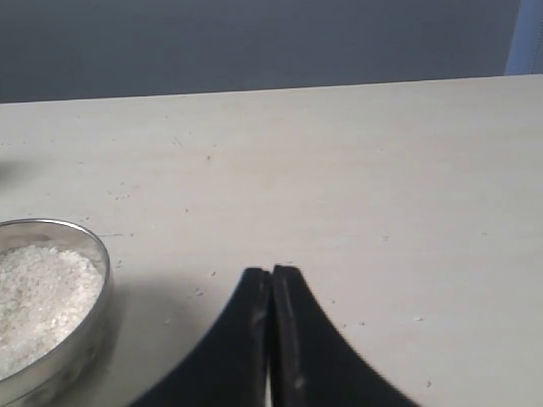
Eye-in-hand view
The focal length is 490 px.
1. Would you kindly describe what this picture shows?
A dark gripper points over a pale, mostly bare tabletop, with a round metal bowl of white, grainy material partly in view at the left.
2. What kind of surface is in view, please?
A pale, lightly marked tabletop.
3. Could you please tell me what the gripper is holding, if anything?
Nothing; it appears empty.
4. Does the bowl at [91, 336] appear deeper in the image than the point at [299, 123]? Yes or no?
No
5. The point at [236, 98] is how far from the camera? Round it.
From the lens, the point at [236, 98] is about 0.64 m away.
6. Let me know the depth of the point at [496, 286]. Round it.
The point at [496, 286] has a depth from the camera of 0.36 m.
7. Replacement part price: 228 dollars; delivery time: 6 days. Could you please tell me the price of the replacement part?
The replacement part costs 228 dollars.
